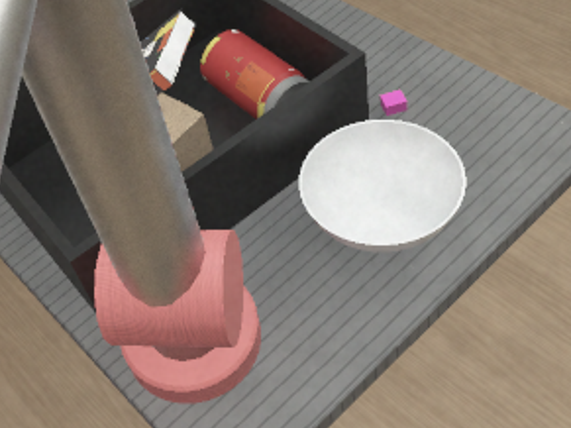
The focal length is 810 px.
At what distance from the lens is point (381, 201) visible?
93.9 centimetres

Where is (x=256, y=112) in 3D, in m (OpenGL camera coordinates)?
(-0.036, 0.123, -0.987)

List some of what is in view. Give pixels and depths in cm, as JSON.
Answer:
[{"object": "jar", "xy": [248, 73], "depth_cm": 98.6}, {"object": "bowl", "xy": [381, 185], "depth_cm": 95.3}]

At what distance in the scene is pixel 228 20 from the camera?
1.112 metres

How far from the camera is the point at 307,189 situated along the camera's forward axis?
0.910 metres

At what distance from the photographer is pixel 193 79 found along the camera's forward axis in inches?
43.27

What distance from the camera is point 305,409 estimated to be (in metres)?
0.805

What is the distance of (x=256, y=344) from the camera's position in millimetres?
826

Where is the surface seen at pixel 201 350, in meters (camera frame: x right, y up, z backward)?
(-0.083, -0.133, -0.800)

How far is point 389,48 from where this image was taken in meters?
1.095

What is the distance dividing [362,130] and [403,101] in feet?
0.318

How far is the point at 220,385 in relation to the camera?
80.3cm
